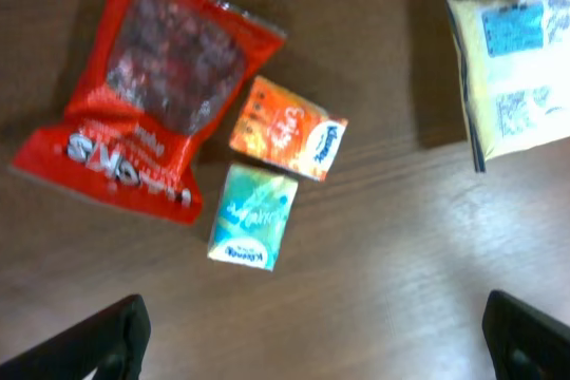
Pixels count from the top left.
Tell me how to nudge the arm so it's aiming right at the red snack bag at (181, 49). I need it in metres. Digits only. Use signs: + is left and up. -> [0.086, 0.058]
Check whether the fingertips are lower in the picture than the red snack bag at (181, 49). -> yes
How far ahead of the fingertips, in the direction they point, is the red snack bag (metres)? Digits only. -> 0.160
